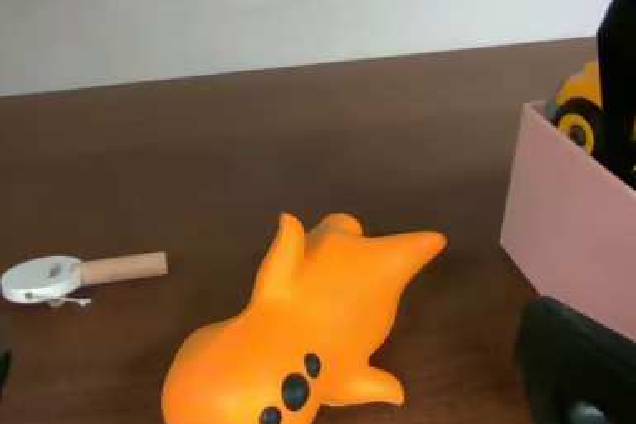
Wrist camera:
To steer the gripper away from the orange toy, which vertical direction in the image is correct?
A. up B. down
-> A.
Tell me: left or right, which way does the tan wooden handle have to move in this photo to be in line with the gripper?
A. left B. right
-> B.
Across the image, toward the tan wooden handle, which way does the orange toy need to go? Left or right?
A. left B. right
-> A.
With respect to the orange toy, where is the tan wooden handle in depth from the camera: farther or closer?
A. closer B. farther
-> B.
